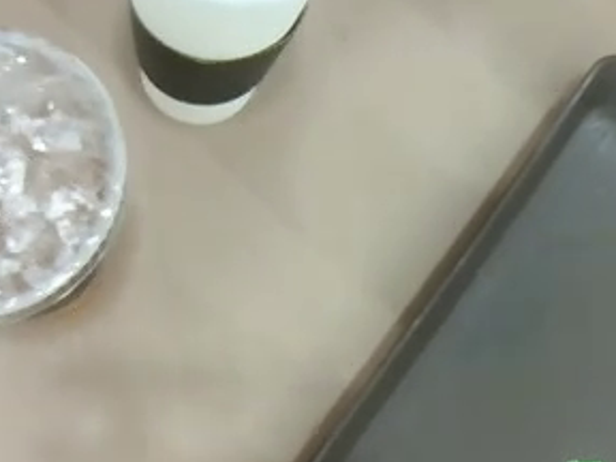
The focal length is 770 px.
Question: Give the range difference of point (114,60) relative to point (249,78).
Answer: 5.1 cm

Question: Nearer to camera: point (424,180), or point (82,424)?
Answer: point (82,424)

Question: Compute the depth of point (614,167) in camera coordinates.
Answer: 43.5 cm

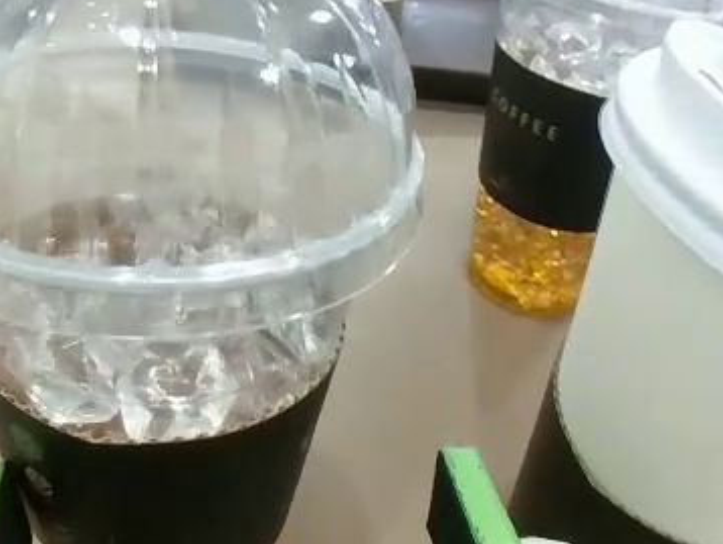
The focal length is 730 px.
Question: Give the range difference of point (677,41) relative to point (110,191).
Answer: 4.0 cm

Question: Nearer to camera: point (453,371), or the sleeve at (154,500)?
Answer: the sleeve at (154,500)

Question: Compute the depth of point (221,470) in camera coordinates.
Answer: 11.2 cm

